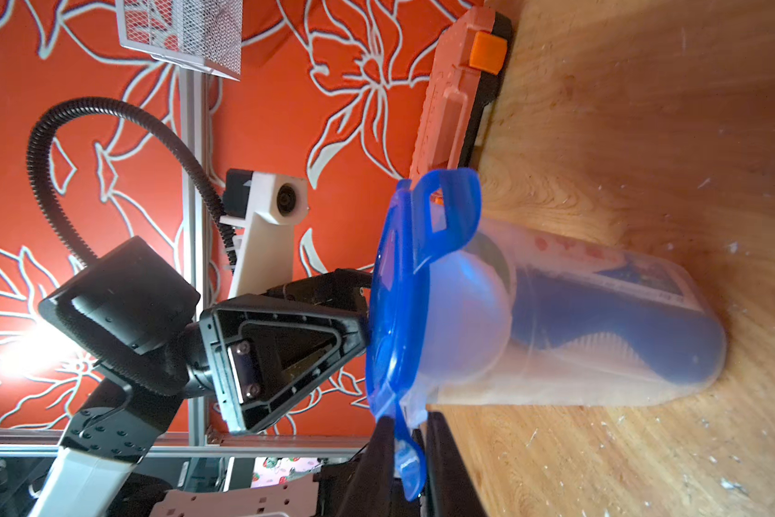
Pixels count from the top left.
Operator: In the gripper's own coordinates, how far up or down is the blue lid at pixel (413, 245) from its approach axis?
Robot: 4.8 centimetres up
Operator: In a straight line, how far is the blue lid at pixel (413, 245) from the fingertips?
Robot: 5.3 centimetres
